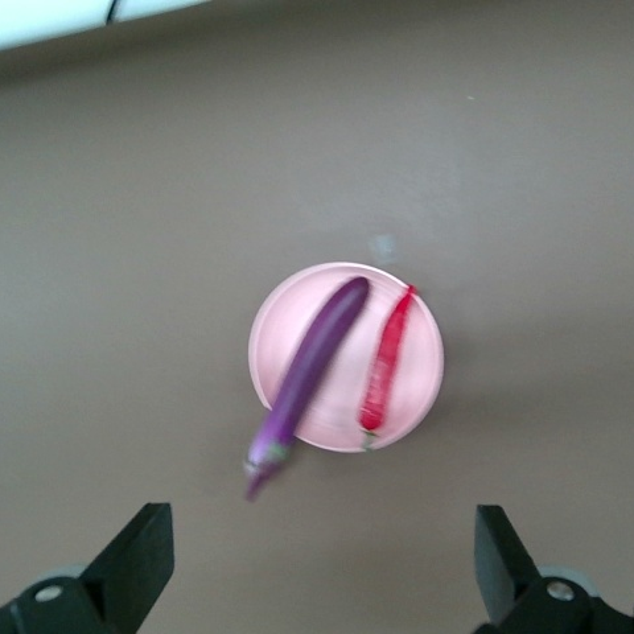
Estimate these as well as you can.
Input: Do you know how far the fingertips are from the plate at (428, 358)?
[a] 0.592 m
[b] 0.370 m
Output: [b] 0.370 m
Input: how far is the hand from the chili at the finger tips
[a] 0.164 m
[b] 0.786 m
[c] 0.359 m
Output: [c] 0.359 m
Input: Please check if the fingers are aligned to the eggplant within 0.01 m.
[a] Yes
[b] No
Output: [b] No
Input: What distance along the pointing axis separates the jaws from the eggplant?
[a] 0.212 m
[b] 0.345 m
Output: [b] 0.345 m
